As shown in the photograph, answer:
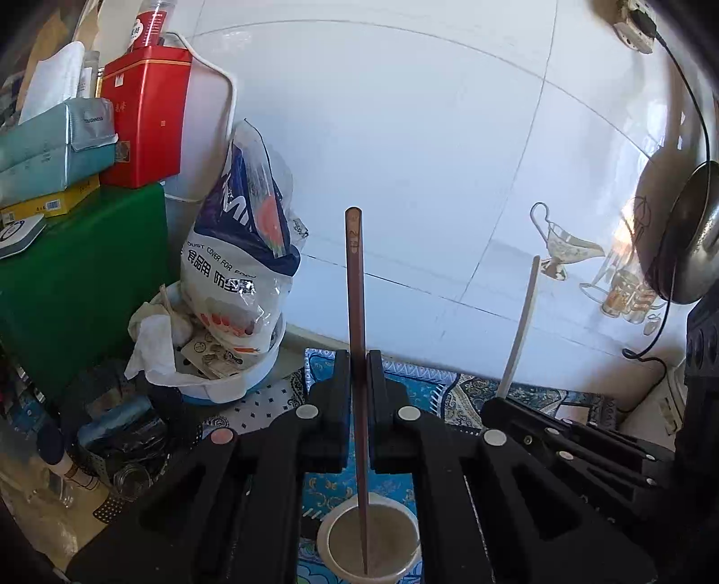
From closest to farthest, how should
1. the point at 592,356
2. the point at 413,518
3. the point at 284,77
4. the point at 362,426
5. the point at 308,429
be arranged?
the point at 308,429
the point at 362,426
the point at 413,518
the point at 284,77
the point at 592,356

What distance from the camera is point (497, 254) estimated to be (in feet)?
0.955

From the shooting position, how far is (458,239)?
11.56 inches

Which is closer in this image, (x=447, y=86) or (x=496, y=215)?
(x=447, y=86)

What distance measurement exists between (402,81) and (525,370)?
0.432m

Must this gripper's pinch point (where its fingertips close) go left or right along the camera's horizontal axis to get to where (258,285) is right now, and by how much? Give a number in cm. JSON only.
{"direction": "left", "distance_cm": 9.9}

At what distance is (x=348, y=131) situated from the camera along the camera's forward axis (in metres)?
0.255

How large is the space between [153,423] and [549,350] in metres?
0.531

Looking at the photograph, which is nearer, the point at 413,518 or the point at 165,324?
the point at 413,518

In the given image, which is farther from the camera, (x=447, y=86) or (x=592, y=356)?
(x=592, y=356)

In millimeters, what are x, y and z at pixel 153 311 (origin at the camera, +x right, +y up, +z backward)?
(-246, -26, -262)

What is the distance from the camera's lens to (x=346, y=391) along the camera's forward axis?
88 millimetres

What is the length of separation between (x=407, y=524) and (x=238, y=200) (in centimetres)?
31.4

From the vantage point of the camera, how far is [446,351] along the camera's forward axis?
1.251 feet

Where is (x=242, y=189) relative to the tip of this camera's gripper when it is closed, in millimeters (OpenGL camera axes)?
(-94, 115, -67)

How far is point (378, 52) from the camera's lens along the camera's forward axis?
20.1cm

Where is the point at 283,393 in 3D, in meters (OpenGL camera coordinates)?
(-0.106, -0.143, -0.350)

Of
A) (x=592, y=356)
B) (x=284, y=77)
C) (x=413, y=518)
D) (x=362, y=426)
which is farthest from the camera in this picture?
(x=592, y=356)

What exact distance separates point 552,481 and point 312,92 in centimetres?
33.6

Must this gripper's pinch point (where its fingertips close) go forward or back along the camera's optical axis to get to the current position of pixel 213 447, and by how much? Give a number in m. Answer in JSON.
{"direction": "back", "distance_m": 0.073}

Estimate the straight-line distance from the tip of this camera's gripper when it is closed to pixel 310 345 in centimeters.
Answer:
29.1

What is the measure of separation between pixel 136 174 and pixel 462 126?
0.377 metres

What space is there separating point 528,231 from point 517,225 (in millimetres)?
16

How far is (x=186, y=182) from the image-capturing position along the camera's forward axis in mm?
315

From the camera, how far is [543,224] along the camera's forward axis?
25.7 centimetres

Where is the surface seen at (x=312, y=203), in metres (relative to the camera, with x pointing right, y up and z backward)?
(-0.056, 0.099, -0.306)

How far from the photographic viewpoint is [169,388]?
24.2 cm
